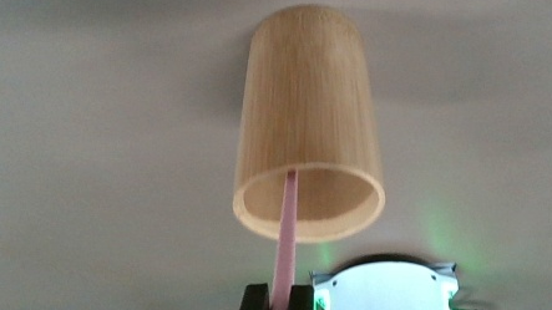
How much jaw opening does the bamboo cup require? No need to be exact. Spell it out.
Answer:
seven centimetres
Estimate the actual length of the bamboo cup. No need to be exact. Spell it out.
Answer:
fifteen centimetres
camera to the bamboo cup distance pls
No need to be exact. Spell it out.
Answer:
twenty-six centimetres
